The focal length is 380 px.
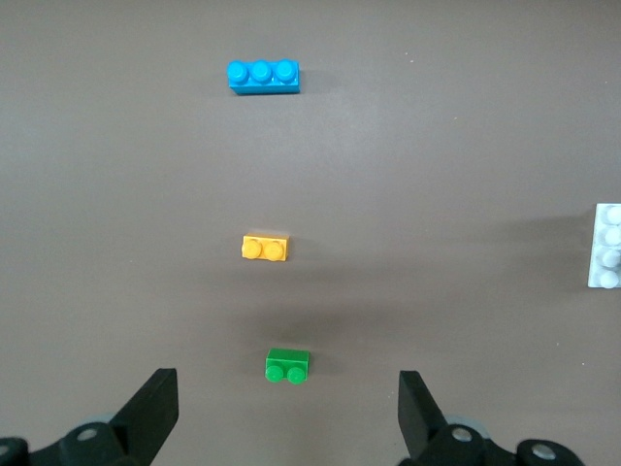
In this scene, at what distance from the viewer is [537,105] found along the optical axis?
530mm

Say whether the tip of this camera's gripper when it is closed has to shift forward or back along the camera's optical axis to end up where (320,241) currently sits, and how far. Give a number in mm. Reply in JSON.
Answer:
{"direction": "forward", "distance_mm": 405}

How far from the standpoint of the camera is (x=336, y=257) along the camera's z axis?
572 mm

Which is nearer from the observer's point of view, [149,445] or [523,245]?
[149,445]

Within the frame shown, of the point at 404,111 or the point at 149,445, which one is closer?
the point at 149,445

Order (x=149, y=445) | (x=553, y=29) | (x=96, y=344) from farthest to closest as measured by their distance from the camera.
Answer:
(x=96, y=344) > (x=553, y=29) > (x=149, y=445)

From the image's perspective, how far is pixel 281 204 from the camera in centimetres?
56.3

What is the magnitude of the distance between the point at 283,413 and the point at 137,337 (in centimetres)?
26.7

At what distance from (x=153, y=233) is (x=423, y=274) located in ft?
1.369

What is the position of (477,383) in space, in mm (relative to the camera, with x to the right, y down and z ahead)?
(261, 233, 594)

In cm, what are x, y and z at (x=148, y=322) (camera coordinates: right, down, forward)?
(-26.3, 13.7, 59.8)

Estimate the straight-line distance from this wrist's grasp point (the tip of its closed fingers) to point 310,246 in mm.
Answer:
410

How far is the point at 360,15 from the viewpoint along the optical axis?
0.521 metres

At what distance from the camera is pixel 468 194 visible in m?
0.552

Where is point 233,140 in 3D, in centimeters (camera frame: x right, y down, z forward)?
(-11.8, -14.2, 55.2)

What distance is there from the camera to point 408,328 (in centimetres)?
58.5

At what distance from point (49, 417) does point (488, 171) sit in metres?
0.809

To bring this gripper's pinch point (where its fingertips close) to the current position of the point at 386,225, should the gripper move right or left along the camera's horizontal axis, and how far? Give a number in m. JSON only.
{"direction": "right", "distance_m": 0.120}

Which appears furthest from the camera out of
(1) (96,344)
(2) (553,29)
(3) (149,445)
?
(1) (96,344)

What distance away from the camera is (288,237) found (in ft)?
1.868

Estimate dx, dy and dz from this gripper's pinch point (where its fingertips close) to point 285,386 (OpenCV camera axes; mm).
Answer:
(-34, 179, 441)

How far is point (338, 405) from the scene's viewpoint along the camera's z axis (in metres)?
0.607

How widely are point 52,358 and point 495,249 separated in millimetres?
726

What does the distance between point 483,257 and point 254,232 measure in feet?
1.141

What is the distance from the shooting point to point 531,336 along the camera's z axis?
22.81 inches

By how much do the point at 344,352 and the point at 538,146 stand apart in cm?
42.1
